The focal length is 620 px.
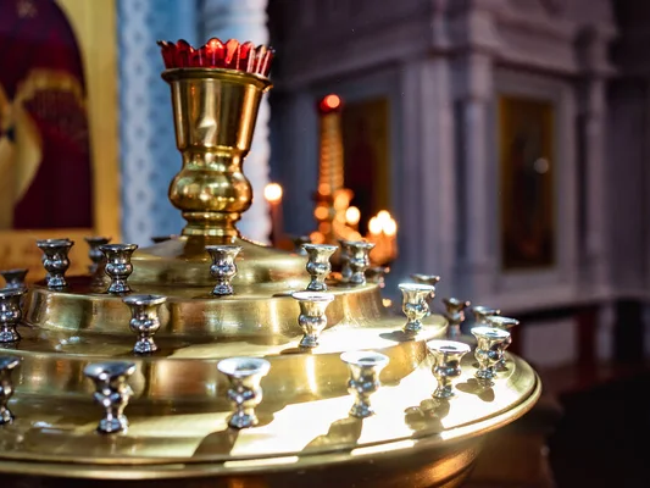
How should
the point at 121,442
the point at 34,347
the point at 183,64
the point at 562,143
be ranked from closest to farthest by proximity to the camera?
the point at 121,442 < the point at 34,347 < the point at 183,64 < the point at 562,143

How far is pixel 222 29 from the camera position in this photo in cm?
313

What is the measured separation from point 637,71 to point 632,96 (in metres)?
0.35

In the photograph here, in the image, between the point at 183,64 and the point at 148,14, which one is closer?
the point at 183,64

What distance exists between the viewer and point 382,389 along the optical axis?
3.31 feet

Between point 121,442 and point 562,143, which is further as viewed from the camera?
point 562,143

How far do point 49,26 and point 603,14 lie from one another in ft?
23.1

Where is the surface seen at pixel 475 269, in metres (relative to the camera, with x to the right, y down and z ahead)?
(1.54, 0.26, 6.39)

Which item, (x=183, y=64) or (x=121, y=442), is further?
(x=183, y=64)

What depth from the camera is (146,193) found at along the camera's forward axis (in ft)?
10.6

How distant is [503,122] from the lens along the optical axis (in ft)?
23.0

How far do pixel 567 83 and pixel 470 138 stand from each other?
2.21 metres

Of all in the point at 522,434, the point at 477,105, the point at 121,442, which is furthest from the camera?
the point at 477,105

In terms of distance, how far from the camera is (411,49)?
6400 millimetres

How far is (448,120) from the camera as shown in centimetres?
641

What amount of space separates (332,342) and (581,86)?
25.4 ft

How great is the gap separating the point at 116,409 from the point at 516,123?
699cm

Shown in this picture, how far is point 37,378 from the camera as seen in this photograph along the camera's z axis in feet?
3.16

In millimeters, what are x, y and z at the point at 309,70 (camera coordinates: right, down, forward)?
(-197, -2161, 7739)

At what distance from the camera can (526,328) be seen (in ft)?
23.1

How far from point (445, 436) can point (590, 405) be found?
5.88m

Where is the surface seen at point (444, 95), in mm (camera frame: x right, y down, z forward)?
(1217, -1509, 6332)

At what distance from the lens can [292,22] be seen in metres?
8.01
